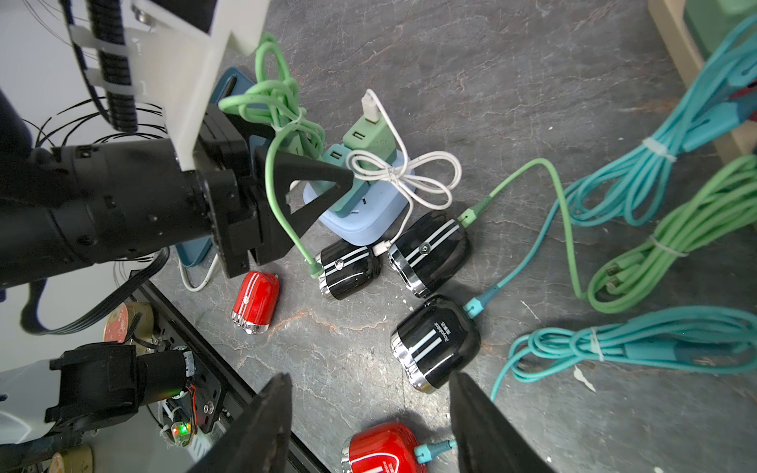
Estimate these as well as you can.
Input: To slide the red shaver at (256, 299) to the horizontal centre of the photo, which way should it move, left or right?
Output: Right.
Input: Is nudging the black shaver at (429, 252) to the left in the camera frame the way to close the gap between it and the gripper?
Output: Yes.
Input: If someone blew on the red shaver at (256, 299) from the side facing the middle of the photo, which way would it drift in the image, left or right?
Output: Left.
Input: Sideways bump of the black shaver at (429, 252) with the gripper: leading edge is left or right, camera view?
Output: Right.
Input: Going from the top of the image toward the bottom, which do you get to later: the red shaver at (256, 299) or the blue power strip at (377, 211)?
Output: The red shaver.
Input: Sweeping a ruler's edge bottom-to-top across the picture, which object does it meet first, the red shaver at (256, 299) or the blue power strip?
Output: The red shaver.
